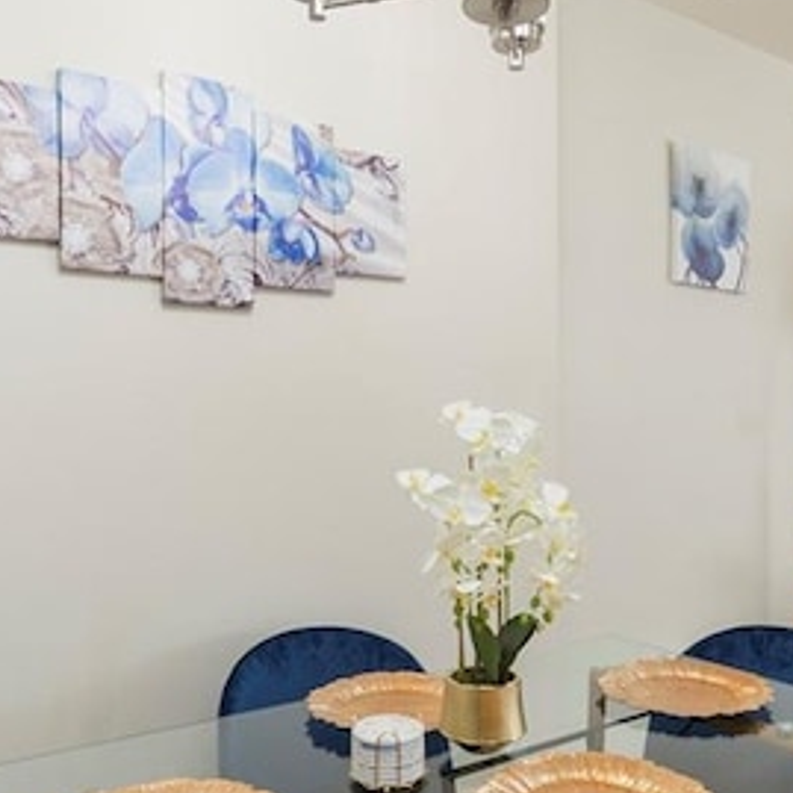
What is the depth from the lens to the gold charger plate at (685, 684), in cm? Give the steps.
Edge pixels: (596, 683), (773, 691)
Actual size across the line of sight ~ 36.8 cm
Size in the image = sqrt((773 - 596)**2 + (691 - 683)**2) = 177 px
Focal length ~ 910 px
Depth = focal length * actual size / size in the image = 910 * 36.8 / 177 = 189.2 cm
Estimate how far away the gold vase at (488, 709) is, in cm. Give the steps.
Edge pixels: (440, 713), (525, 713)
Actual size across the line of sight ~ 14.1 cm
Size in the image = 525 - 440 = 85 px
Depth = focal length * actual size / size in the image = 910 * 14.1 / 85 = 151.0 cm
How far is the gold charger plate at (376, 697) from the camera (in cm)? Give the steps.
Edge pixels: (306, 699), (443, 701)
Actual size across the line of sight ~ 27.2 cm
Size in the image = sqrt((443 - 306)**2 + (701 - 699)**2) = 137 px
Depth = focal length * actual size / size in the image = 910 * 27.2 / 137 = 180.7 cm
